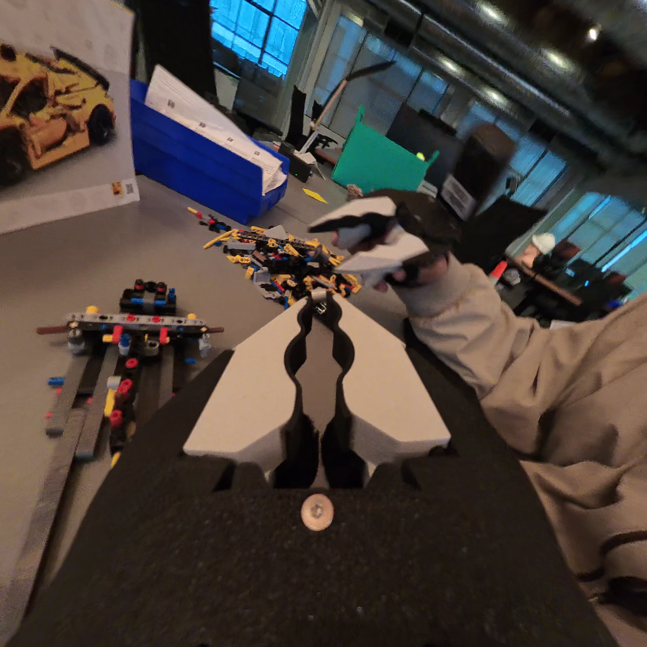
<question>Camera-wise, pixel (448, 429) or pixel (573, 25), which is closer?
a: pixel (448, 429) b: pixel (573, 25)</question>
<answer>a</answer>
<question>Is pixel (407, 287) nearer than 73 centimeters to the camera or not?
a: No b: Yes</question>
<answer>b</answer>
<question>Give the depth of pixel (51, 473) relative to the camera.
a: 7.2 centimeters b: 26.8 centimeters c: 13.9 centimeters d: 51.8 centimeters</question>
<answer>c</answer>
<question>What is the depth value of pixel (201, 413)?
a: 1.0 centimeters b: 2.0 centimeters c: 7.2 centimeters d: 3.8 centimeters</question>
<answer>c</answer>
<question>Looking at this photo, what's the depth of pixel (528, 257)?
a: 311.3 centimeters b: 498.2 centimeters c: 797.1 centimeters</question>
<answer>a</answer>
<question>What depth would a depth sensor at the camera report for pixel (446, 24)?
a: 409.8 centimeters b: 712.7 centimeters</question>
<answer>a</answer>
